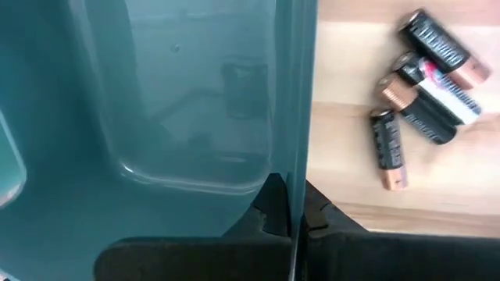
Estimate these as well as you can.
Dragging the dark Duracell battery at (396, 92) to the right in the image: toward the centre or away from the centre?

Away from the centre

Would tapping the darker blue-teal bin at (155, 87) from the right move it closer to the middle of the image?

No

